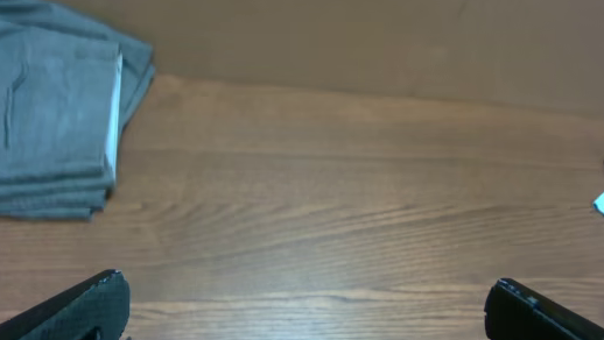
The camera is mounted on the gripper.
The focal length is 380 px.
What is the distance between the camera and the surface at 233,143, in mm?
Approx. 555 millimetres
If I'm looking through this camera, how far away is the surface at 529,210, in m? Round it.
Approx. 0.60 metres
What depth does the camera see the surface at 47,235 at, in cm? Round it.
Approx. 42 centimetres
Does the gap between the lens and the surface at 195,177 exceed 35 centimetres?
Yes
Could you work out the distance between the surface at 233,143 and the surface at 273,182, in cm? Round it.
Approx. 9 centimetres
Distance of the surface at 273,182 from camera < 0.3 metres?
No
